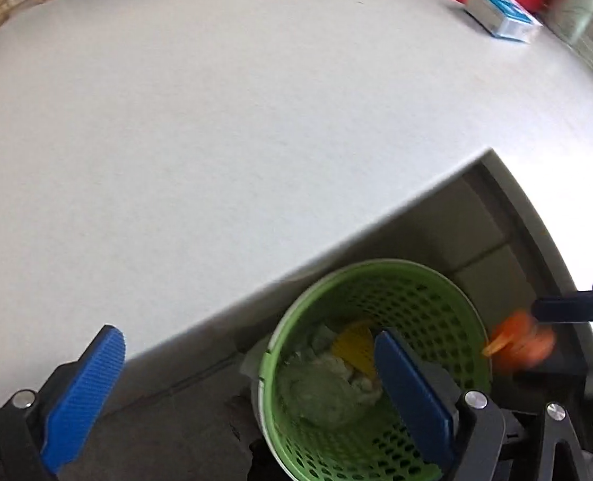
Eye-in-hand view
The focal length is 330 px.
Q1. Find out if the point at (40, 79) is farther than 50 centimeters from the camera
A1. no

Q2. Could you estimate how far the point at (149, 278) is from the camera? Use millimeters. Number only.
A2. 157

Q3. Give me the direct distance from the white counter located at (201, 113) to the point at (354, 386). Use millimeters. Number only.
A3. 441

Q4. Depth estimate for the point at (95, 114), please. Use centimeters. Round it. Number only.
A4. 19

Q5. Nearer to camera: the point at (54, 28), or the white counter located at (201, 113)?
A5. white counter located at (201, 113)

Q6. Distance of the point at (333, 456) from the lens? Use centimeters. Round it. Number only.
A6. 37

